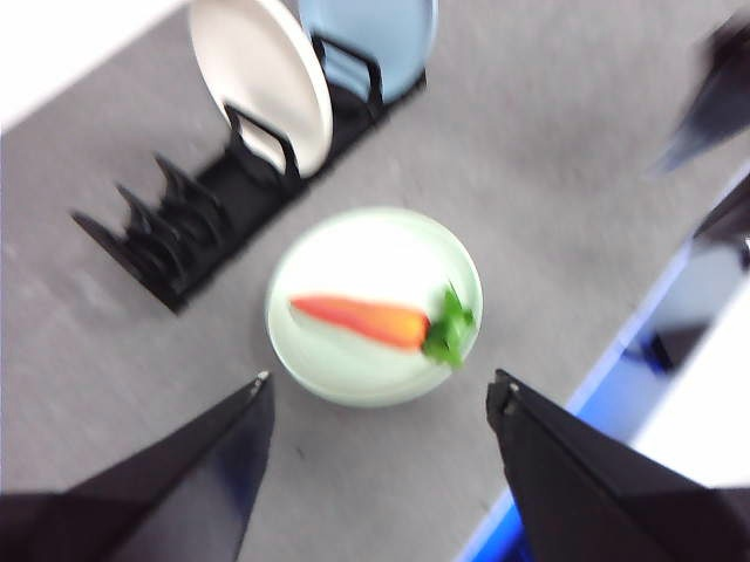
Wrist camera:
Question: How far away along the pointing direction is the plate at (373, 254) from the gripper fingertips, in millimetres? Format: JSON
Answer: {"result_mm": 404}

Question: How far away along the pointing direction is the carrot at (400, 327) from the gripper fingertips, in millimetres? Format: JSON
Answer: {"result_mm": 320}

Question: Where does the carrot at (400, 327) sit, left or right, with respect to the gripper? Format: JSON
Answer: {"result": "right"}

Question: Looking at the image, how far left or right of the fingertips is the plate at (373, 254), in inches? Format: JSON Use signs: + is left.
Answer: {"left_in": 0.4}

